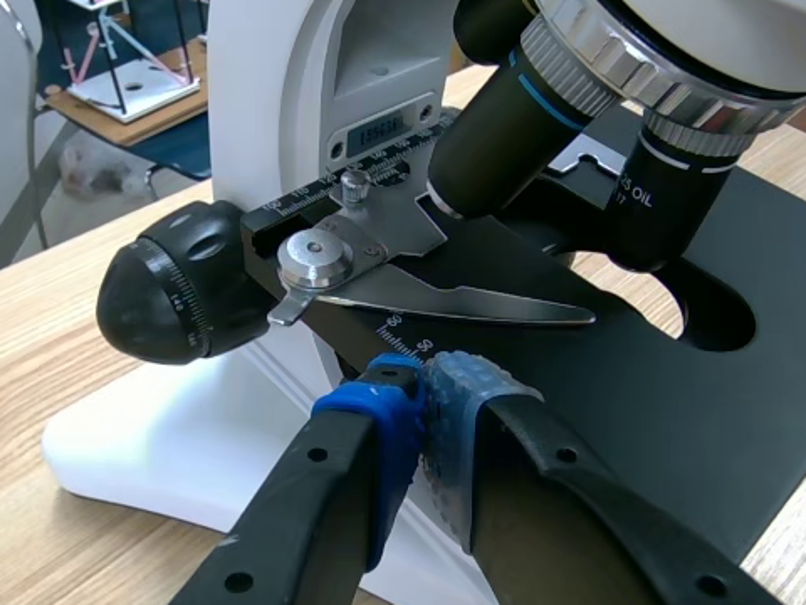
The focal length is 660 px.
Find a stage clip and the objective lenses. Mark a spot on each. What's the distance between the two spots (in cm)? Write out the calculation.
Stage clip: pixel (449, 296), depth ≈ 15.8 cm
Objective lenses: pixel (529, 111), depth ≈ 13.1 cm
Gap in the image plane ≈ 3.6 cm
Depth gap = 15.8 − 13.1 = 2.7 cm
Total distance = √(gap in the image plane² + depth gap²) = √(3.6² + 2.7²) = 4.5 cm
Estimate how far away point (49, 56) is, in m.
1.10
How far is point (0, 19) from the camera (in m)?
1.34
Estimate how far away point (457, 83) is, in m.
0.60
